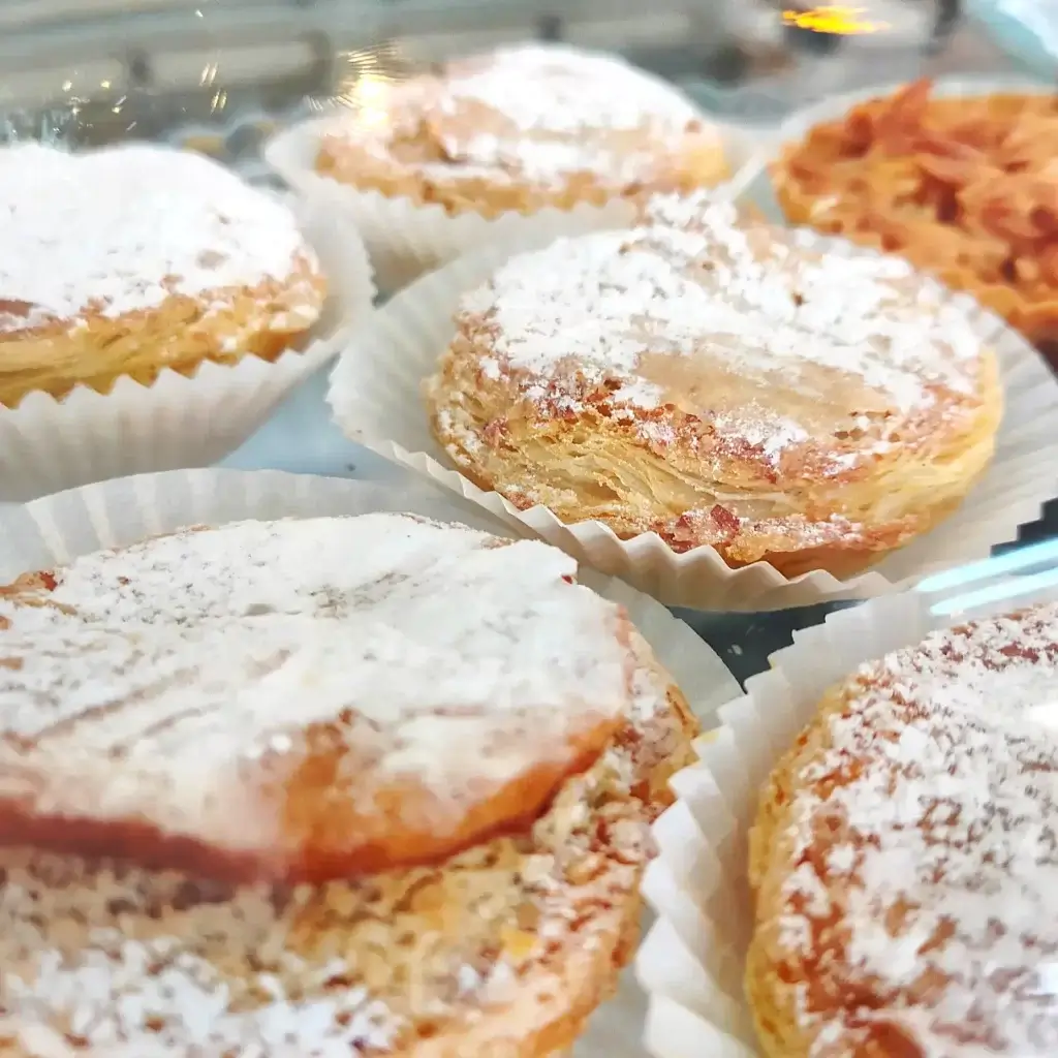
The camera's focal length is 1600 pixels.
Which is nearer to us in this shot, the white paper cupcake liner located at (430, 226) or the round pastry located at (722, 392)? The round pastry.
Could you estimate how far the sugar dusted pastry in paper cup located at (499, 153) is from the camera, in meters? Approx. 0.305 meters.
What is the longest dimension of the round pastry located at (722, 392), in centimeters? Approx. 8.5 centimeters.
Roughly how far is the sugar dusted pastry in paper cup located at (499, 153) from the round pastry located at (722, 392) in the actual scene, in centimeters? Approx. 9.0 centimeters.
